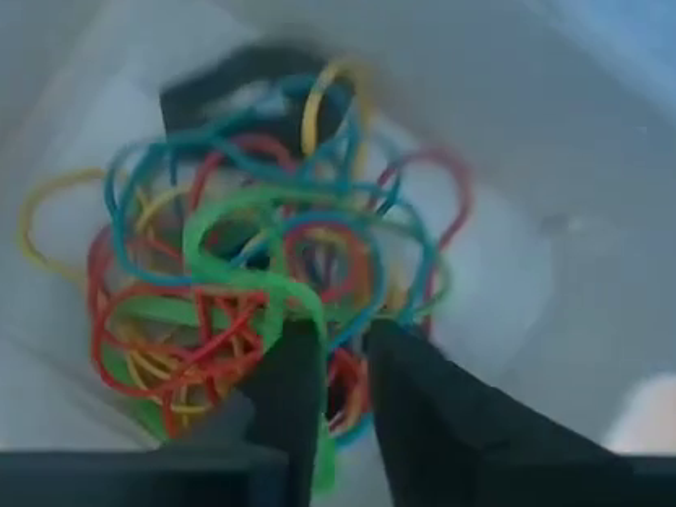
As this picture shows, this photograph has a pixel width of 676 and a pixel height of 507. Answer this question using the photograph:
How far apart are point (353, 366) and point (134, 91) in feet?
0.353

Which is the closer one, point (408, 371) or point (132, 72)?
point (408, 371)

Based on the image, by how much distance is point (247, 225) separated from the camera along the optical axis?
146 millimetres

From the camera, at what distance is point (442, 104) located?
0.524 feet

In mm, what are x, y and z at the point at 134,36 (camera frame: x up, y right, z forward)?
(68, -64, 160)

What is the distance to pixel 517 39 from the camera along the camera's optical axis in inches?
5.13

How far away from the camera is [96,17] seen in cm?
15.8

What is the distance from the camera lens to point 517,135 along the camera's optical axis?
15.5 cm

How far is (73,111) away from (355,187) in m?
0.090

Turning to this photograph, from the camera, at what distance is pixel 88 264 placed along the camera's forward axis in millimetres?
155

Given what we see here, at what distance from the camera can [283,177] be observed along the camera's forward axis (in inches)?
5.91

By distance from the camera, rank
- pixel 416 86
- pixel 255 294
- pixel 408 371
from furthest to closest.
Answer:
1. pixel 416 86
2. pixel 255 294
3. pixel 408 371

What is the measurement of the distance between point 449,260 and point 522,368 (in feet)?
0.141

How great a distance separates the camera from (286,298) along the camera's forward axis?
5.42 inches

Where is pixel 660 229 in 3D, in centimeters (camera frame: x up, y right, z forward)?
(0.6, 8.5, 14.9)

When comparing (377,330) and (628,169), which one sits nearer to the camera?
(377,330)

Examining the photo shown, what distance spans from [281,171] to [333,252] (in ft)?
0.090

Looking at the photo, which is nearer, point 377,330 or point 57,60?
point 377,330

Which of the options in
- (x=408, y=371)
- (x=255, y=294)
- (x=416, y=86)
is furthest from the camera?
(x=416, y=86)

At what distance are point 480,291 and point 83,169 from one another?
13.7cm

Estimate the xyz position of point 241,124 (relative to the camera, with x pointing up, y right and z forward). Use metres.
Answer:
(0.038, -0.028, 0.152)

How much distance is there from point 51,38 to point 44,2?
1.2 cm

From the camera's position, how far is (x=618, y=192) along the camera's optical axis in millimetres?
151
